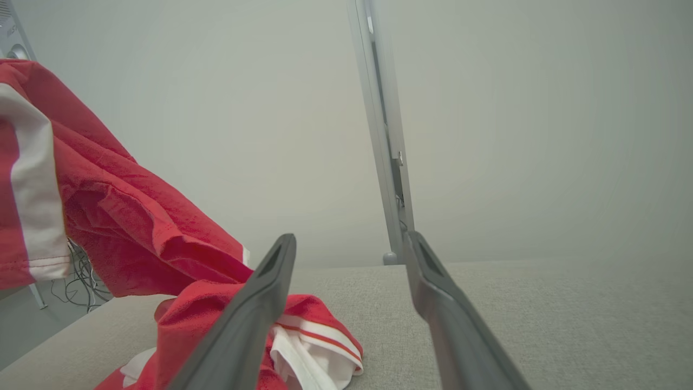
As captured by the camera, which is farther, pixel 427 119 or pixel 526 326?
pixel 427 119

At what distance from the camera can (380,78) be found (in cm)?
56.8

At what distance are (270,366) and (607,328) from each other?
29.2 centimetres

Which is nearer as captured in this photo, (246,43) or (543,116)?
(543,116)

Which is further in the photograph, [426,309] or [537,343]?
[537,343]

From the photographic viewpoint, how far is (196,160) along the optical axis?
29.40 inches

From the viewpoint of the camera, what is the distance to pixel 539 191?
0.564 m

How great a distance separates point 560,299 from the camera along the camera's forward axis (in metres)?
0.279

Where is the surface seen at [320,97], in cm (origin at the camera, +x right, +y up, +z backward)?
(-5.8, 26.8, -60.4)

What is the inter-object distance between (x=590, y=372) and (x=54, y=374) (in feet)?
1.952

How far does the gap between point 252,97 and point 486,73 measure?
20.23 inches

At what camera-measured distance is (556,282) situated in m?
0.307

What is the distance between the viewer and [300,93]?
0.612m

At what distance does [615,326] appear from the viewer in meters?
0.231

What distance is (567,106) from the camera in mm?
496

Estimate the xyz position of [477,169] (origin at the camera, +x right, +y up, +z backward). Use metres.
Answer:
(0.286, 0.102, -0.581)

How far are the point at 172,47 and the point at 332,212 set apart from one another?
0.563 m
